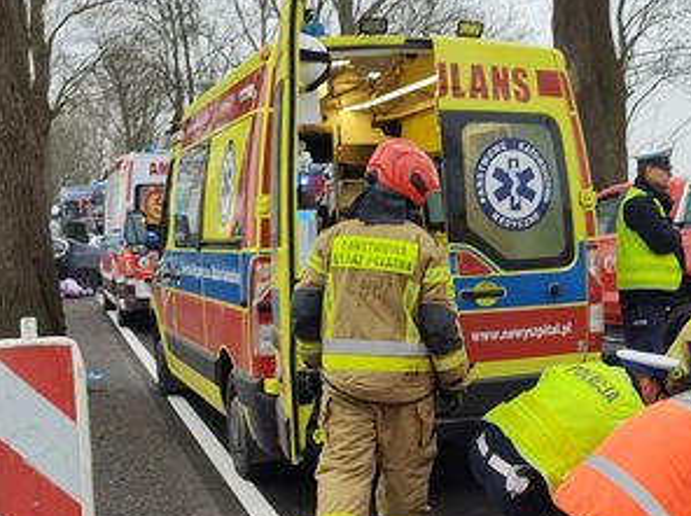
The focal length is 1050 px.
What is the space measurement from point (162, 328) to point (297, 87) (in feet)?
16.1

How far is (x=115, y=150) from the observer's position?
56.1 metres

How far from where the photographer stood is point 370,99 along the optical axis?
26.2 feet

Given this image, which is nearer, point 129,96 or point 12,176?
point 12,176

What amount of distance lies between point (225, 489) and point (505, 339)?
197 cm

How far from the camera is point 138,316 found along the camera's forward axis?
54.8 feet

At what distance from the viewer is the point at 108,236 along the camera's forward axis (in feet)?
60.1

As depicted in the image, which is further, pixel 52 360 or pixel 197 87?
pixel 197 87

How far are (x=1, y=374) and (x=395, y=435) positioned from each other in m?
1.79

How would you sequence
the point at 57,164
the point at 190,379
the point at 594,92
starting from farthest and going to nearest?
the point at 57,164
the point at 594,92
the point at 190,379

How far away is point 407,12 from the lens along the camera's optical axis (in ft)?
97.3

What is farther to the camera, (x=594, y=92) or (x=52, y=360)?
(x=594, y=92)

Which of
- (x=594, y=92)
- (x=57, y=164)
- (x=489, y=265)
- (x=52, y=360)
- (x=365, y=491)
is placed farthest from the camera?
(x=57, y=164)

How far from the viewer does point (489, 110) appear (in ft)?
19.0

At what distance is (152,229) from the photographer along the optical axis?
31.9 feet

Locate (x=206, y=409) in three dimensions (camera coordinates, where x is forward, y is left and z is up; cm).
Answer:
(912, 117, -130)

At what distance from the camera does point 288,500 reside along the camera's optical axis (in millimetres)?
6053

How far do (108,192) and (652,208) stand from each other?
14043 mm

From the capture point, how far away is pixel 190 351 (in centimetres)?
811

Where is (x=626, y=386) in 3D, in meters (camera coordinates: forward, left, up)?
(4.07, -1.12, -0.51)

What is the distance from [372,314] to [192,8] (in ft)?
115

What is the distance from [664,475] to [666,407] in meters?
0.28

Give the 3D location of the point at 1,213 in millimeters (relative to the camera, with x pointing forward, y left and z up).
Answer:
(9219, 2770, 330)
